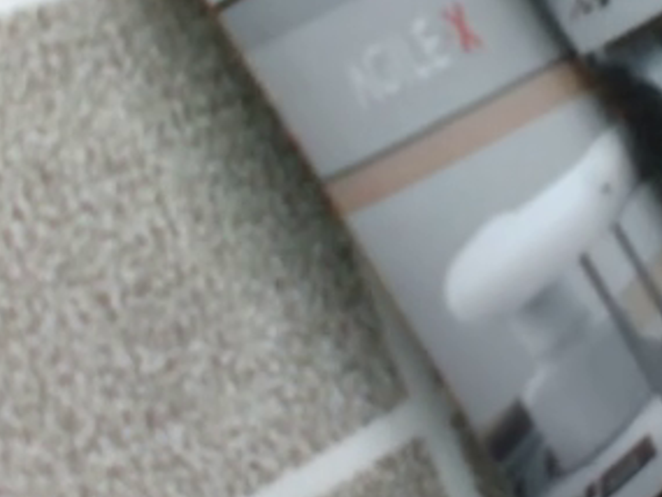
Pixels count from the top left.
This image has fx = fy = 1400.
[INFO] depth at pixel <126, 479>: 83mm
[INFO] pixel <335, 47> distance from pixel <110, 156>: 15mm
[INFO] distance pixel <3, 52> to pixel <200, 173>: 14mm
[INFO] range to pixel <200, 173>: 86mm
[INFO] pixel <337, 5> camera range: 82mm
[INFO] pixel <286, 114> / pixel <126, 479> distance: 23mm
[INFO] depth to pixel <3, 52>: 80mm
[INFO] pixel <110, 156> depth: 83mm
